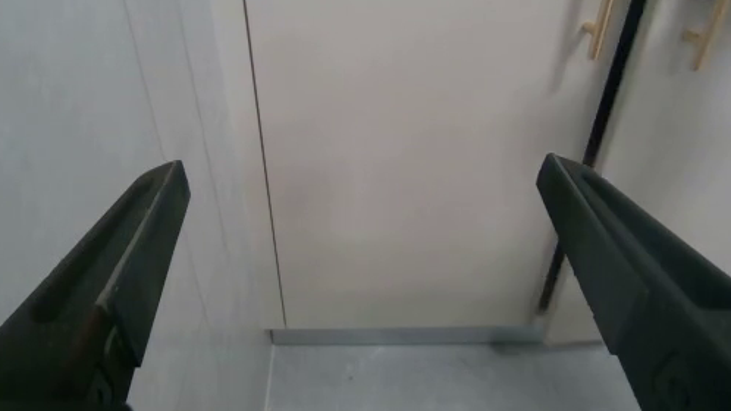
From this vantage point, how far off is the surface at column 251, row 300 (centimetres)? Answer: 66.2 cm.
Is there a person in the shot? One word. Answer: No
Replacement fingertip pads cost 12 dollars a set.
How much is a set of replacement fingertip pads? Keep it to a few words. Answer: 12 dollars
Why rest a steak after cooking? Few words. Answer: So the juices redistribute
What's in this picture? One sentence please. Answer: Two dark gripper jaws are in front of pale cabinet-style doors with brass-coloured handles, with a grey floor below and a light wall on the left.
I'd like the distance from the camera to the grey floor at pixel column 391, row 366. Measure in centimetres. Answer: 85.1 cm.
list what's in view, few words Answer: gripper jaws, pale doors, handles, floor, wall
